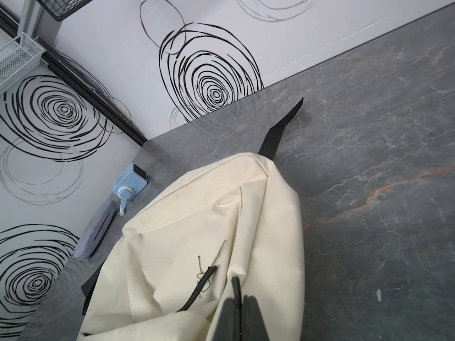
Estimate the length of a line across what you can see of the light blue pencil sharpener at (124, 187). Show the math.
Actual size ≈ 6.4 cm
Opposite edges: (115, 180), (135, 195)
Apparent size = √((135 - 115)² + (195 - 180)²) = 25 px
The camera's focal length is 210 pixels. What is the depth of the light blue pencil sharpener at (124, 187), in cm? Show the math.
Depth = focal length · actual size / apparent size = 210 · 6.4 / 25 = 53.8 cm
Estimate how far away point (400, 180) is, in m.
0.211
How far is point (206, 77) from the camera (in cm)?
57.9
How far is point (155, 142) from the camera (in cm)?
74.4
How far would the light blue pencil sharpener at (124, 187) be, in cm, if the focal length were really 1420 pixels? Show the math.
Depth = focal length · actual size / apparent size = 1420 · 6.4 / 25 = 363.5 cm
